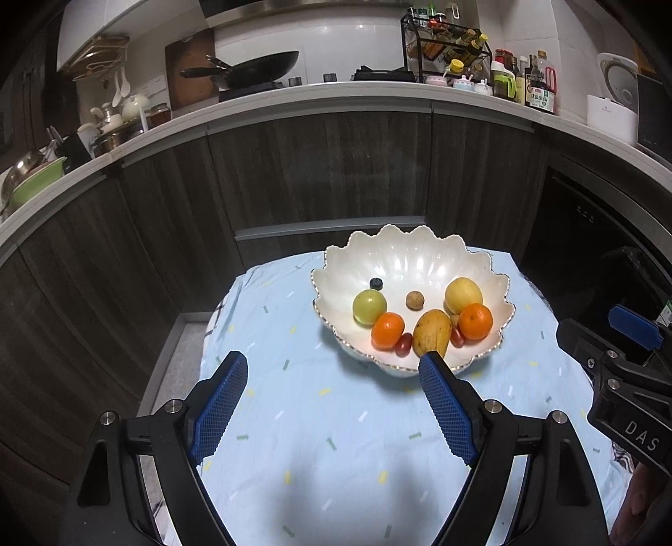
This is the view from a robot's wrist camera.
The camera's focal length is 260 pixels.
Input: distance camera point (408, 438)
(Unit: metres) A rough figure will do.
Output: approx. 0.24 metres
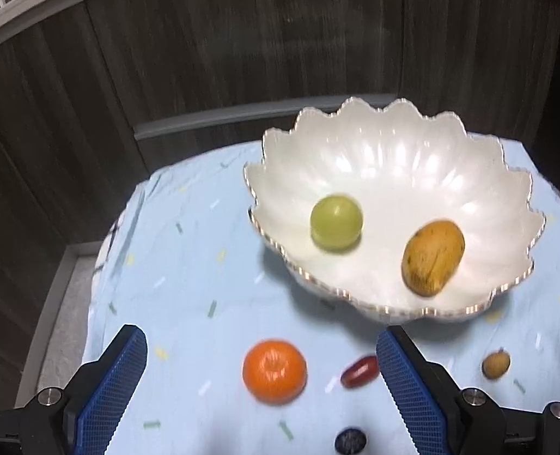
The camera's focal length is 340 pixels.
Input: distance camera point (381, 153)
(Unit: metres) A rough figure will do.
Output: approx. 0.38 metres
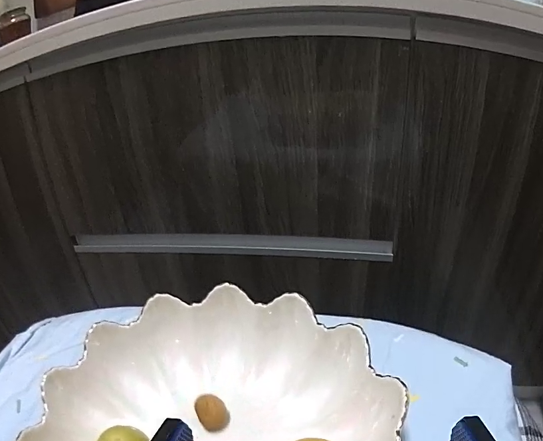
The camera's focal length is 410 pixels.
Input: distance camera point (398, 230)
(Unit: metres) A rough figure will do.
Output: approx. 0.60 metres
